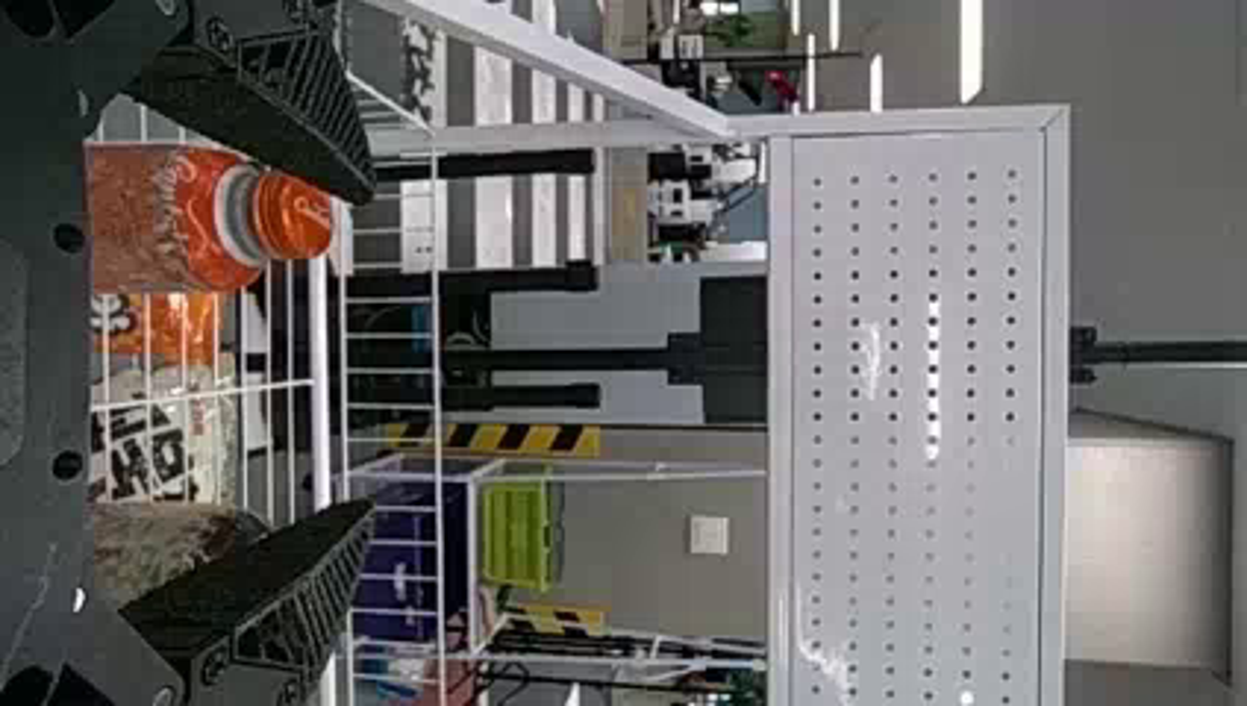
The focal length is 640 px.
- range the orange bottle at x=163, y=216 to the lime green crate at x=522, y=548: 1.763 meters
